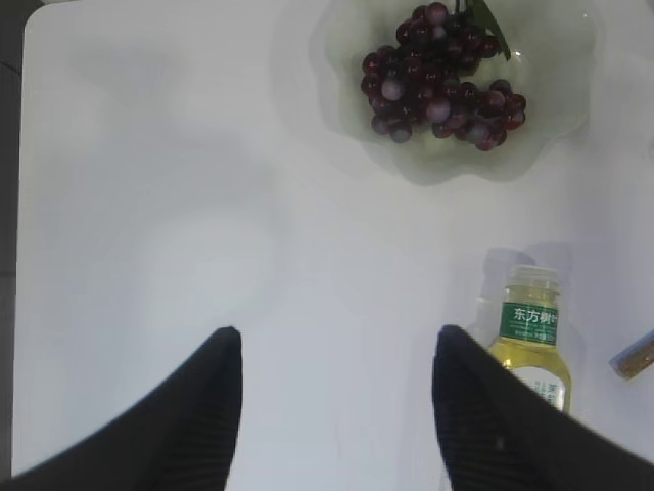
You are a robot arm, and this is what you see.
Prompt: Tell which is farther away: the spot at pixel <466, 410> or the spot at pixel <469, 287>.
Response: The spot at pixel <469, 287>.

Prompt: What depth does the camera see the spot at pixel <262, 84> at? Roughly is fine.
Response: 480 mm.

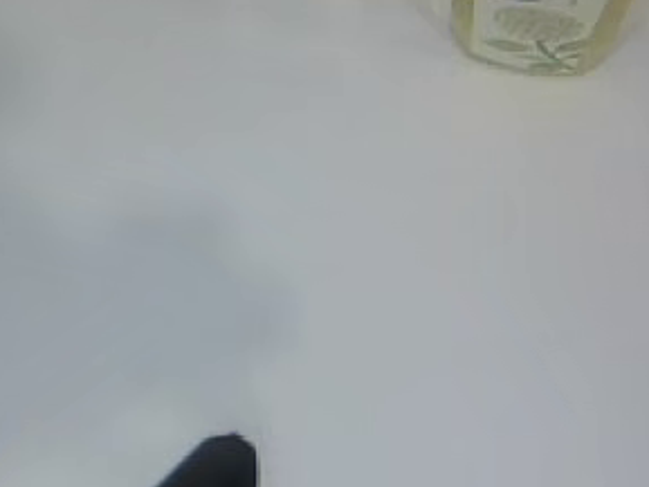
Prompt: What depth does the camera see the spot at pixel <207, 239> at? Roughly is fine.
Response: 390 mm.

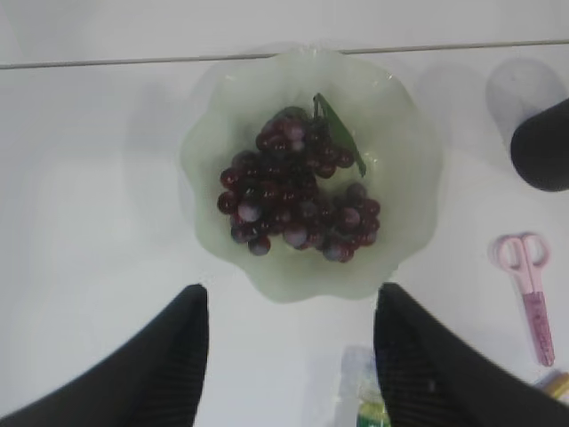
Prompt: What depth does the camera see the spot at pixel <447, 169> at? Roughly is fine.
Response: 429 mm.

